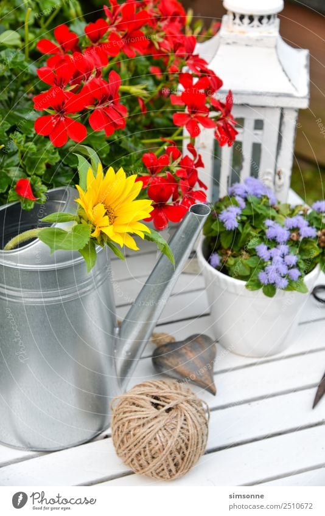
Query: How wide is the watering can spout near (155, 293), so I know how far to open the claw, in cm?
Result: roughly 2.7cm
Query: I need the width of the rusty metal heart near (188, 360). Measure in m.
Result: roughly 0.067m
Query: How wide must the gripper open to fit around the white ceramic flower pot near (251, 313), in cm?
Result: roughly 13.2cm
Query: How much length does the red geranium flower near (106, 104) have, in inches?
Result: roughly 2.1in
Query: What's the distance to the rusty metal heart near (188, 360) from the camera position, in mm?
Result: roughly 1063mm
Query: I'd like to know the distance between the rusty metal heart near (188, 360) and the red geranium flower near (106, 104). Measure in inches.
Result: roughly 12.0in
